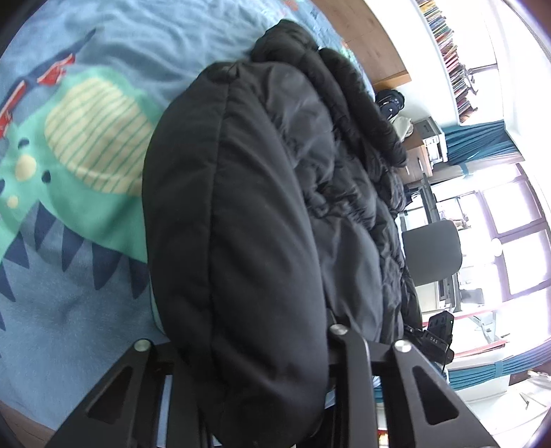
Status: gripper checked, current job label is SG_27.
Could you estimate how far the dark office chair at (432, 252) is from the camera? Approximately 46.2 in.
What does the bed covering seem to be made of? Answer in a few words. Soft woven fabric, perhaps cotton
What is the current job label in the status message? The current job label is SG_27.
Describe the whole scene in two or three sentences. A shiny black padded garment is spread over a bed with a blue, green and patterned cover, and black gripper parts show at the bottom edge. Behind the bed is a bright room with a chair, shelves of books or similar items, and windows with teal curtains. Another black gripper-like device is visible at the right.
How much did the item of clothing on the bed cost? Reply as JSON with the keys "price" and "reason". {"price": null, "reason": "The photo doesn't show what the clothing cost, so I can't tell."}
